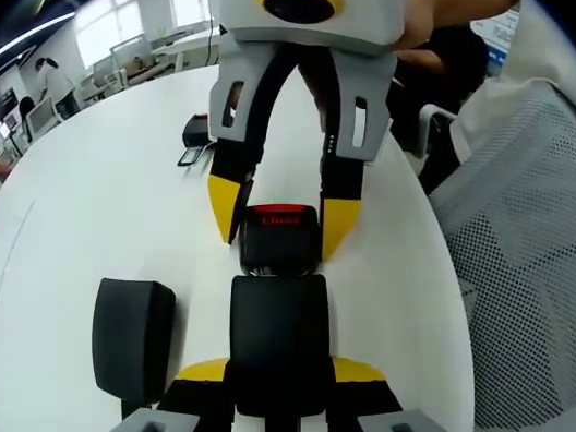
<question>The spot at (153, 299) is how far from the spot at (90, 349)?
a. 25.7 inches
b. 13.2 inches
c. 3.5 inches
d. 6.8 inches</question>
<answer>c</answer>
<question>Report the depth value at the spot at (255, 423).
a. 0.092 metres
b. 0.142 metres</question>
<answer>a</answer>
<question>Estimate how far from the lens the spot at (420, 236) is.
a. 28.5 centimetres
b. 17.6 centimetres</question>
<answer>b</answer>
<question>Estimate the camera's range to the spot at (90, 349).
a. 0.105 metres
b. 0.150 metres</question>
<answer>a</answer>
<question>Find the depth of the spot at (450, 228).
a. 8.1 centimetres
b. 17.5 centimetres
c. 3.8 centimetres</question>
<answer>b</answer>
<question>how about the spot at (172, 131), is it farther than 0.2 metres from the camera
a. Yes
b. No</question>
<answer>a</answer>
